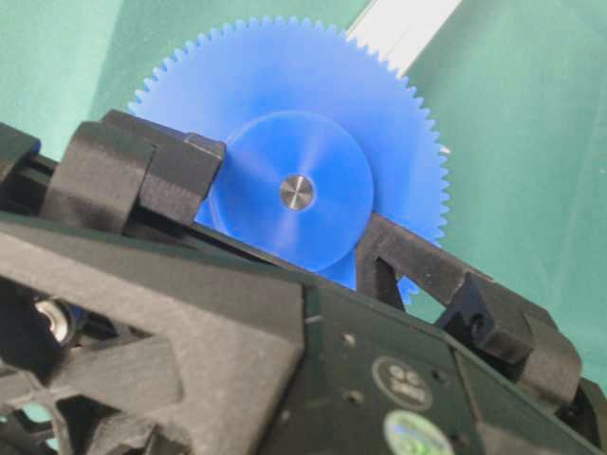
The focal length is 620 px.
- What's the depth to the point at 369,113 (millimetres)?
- 176 mm
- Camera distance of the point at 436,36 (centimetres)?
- 26.9 cm
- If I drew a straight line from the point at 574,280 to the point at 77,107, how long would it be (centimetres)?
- 23.3 cm
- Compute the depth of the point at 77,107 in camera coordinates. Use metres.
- 0.265 m
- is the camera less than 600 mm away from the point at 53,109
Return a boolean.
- true
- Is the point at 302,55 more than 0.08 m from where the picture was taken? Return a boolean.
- true
